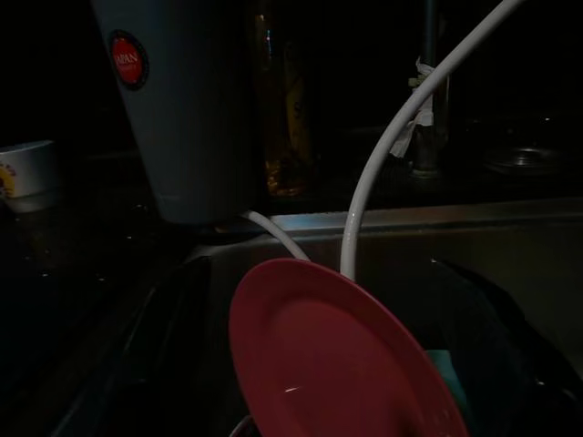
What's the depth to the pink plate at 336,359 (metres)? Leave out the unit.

0.250

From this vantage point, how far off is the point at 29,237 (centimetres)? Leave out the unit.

40.0

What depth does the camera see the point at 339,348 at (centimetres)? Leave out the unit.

24.5

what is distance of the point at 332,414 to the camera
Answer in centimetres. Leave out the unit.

26.5

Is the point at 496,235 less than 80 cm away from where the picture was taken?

yes

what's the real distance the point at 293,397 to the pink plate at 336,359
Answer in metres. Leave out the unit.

0.067

